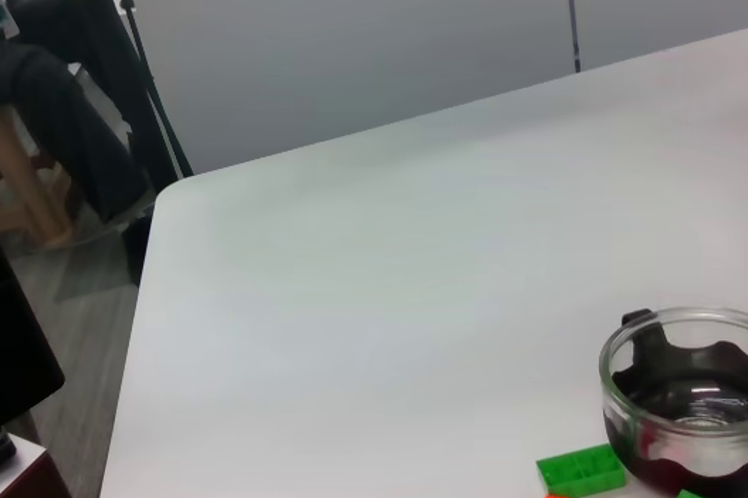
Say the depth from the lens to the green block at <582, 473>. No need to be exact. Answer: 0.35 m
